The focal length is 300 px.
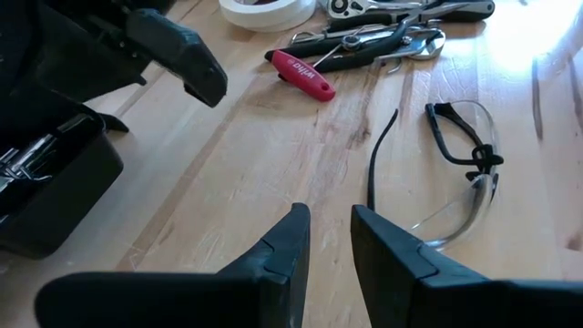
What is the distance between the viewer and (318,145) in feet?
0.854

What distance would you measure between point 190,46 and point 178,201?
13.8 cm

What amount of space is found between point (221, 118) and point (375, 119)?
0.488 feet

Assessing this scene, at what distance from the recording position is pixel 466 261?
0.190 meters

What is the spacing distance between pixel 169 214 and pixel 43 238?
77 mm

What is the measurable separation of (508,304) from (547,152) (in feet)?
0.882

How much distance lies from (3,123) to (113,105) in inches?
4.85

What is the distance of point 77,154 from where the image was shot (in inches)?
7.28

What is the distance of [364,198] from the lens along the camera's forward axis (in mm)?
225

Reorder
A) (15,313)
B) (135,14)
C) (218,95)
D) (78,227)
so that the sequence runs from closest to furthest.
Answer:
(135,14)
(218,95)
(15,313)
(78,227)

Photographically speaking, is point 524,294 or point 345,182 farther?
point 345,182

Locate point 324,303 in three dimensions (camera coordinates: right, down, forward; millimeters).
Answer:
(19, 85, 183)

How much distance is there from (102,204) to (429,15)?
1.301ft

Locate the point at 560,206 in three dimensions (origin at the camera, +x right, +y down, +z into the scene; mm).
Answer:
(189, 28, 207)

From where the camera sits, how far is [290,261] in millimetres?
64

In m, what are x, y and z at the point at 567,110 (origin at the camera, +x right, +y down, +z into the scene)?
(0.243, -0.050, 0.259)

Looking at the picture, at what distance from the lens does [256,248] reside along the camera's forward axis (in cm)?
7.1

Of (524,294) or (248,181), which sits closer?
(524,294)

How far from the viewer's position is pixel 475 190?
0.719 feet

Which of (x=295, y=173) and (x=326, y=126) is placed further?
(x=326, y=126)

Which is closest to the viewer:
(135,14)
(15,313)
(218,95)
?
(135,14)

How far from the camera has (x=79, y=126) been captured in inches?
8.65

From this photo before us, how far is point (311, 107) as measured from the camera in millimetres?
291
